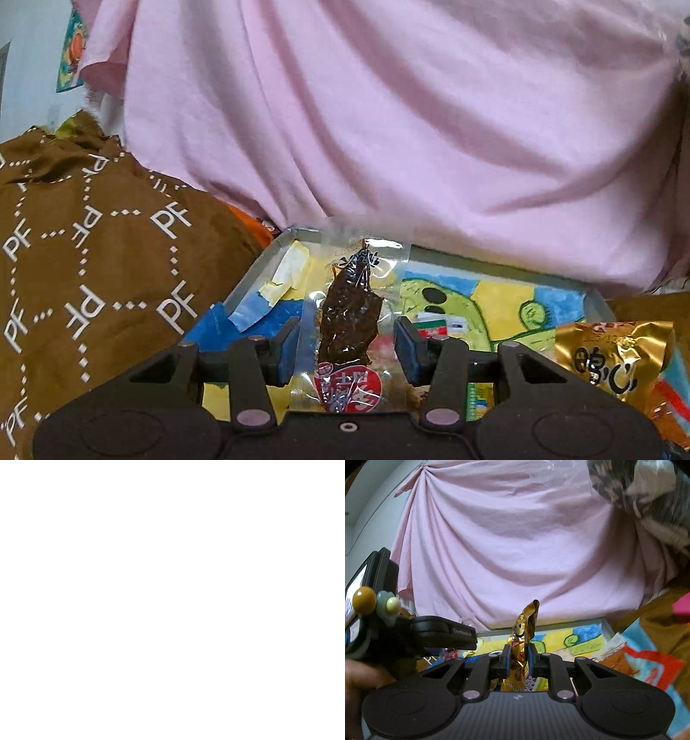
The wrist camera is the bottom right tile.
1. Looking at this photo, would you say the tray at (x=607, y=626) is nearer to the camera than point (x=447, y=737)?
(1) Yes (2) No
2
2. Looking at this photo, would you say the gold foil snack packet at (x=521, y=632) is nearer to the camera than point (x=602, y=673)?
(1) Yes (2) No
2
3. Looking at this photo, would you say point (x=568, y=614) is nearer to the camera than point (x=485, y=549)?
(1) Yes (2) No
1
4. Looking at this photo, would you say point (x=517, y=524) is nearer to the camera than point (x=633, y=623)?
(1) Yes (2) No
2
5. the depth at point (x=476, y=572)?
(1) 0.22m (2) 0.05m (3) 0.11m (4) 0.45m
4
